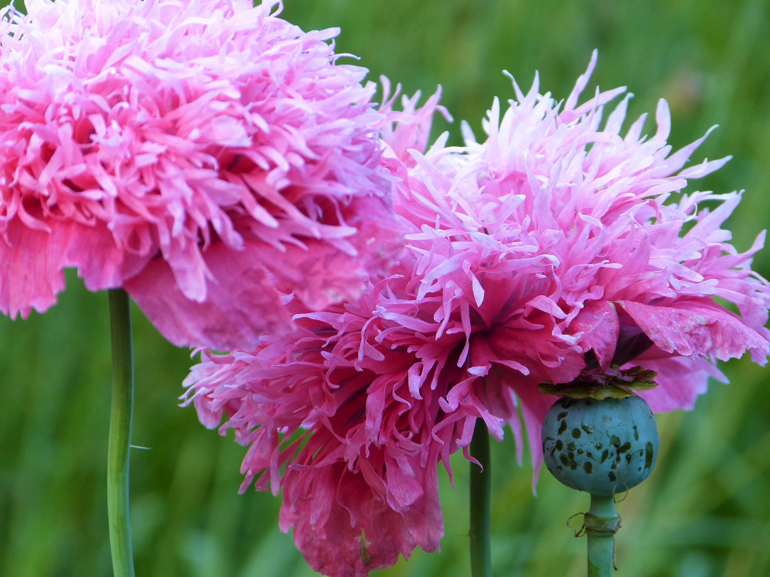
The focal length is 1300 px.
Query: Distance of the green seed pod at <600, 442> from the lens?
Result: about 29.4 centimeters
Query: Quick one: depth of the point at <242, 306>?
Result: about 25.7 centimeters
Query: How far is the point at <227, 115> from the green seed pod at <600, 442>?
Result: about 11.1 centimeters
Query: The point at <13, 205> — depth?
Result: about 26.3 centimeters
